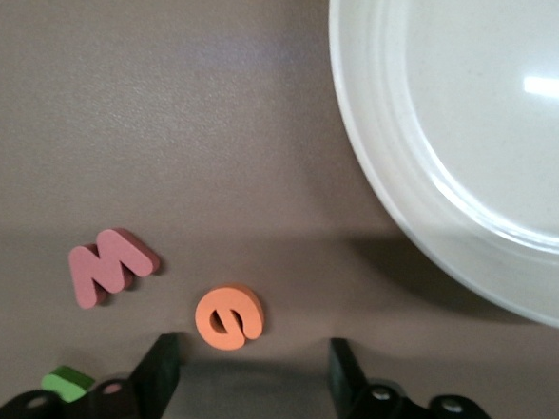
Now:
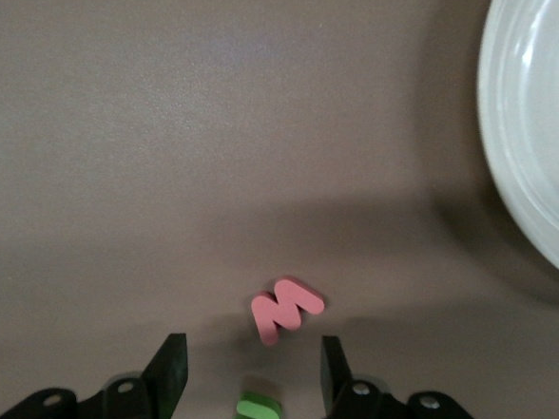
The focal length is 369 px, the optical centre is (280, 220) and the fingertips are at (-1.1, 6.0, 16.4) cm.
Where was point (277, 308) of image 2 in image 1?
[98, 263]
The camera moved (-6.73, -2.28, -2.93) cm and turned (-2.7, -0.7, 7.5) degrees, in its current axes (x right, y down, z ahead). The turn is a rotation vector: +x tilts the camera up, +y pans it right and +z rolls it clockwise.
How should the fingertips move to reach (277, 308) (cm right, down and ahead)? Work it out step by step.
Match in image 1: (98, 263)
Lens distortion: small
With the camera's turn undone = (98, 263) rotated by (2.7, 0.7, -7.5) degrees = (111, 268)
Disparity in x = 111 − 277 = -166 px
Pixels from centre = 111 − 280 = -169 px
Depth = (focal length × move right − pixels from centre × move ahead) / disparity = (369 × (-6.73) − (-169) × (-2.93)) / (-166) = (-2483.37 − 495.17) / (-166) = -2978.54 / (-166) = 17.9 cm
Right of the camera = (x − centre x) × depth / focal length = (277 − 280) × 17.9 / 369 = -0.1 cm
Down from the camera = (y − centre y) × depth / focal length = (308 − 220) × 17.9 / 369 = 4.3 cm
From the fingertips = (right, down, depth) − fingertips = (-0.1, 4.3, 17.9) − (-1.1, 6.0, 16.4) = (1.0, -1.7, 1.5) cm
If I closed now, would that point be between the fingertips? no
